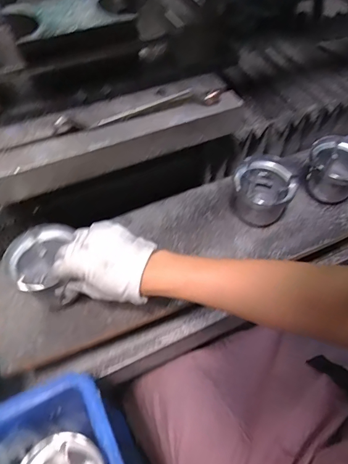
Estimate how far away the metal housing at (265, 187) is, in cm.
57.5
